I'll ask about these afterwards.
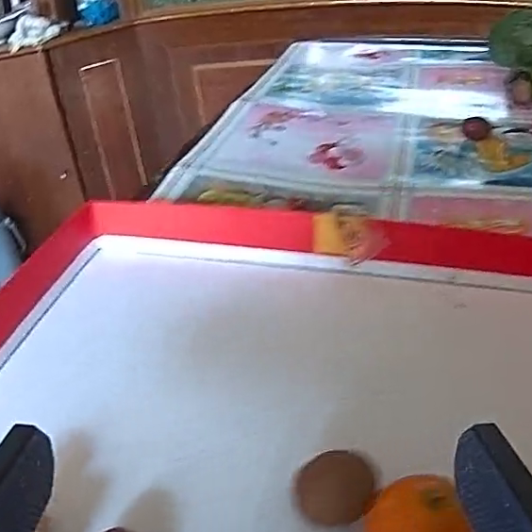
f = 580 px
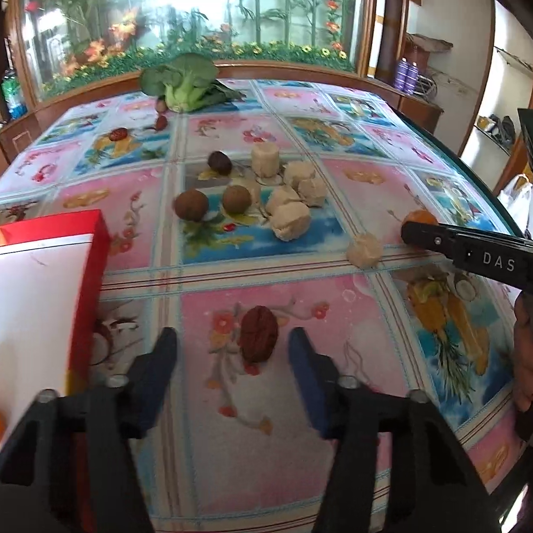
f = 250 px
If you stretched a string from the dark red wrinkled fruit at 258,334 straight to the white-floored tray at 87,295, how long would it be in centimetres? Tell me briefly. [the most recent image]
I get 9.7 cm.
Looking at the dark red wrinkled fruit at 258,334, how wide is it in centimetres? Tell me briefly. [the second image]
My estimate is 1.9 cm.
